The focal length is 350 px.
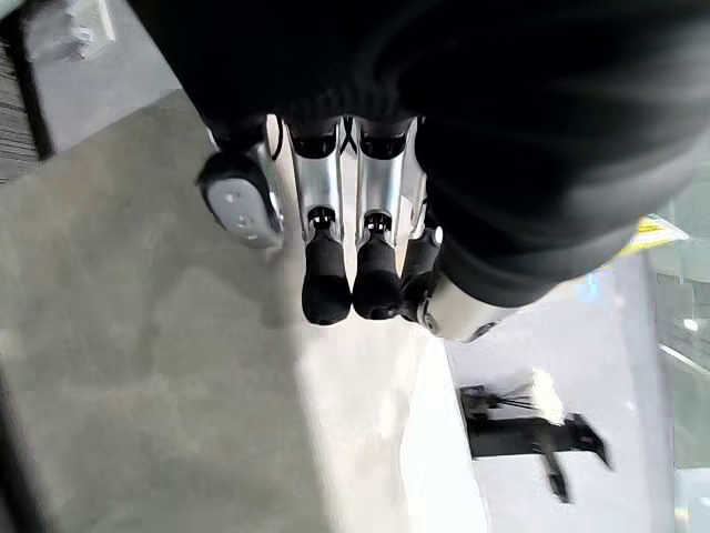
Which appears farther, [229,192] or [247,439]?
[247,439]

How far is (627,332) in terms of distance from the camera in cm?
52.9

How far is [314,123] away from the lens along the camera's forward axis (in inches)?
4.12

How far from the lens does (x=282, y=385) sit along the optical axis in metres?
0.12

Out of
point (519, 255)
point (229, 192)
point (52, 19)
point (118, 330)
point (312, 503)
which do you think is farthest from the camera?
point (52, 19)

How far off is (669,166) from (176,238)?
0.15 meters

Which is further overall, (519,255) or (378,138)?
(378,138)

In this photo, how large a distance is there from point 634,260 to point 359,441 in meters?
0.56

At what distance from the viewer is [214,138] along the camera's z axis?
101 mm

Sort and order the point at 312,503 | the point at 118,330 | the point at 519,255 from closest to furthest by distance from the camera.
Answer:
the point at 519,255 < the point at 312,503 < the point at 118,330

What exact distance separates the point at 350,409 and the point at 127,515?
16.2 centimetres

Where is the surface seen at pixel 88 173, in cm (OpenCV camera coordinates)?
(-14.7, -6.1, 18.9)

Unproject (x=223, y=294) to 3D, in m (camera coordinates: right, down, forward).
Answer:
(-0.049, 0.003, 0.125)

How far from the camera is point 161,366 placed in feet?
0.48

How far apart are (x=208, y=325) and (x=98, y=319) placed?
0.11 meters

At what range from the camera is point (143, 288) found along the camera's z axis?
6.22 inches

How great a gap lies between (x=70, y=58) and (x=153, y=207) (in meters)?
0.84

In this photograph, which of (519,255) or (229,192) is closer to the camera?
(519,255)

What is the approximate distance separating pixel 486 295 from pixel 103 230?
0.647 feet

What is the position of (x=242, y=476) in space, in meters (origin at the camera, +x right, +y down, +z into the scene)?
(-0.047, 0.075, 0.138)

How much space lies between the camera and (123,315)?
17.2 cm

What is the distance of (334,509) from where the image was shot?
0.463ft

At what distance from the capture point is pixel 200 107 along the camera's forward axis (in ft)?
0.25
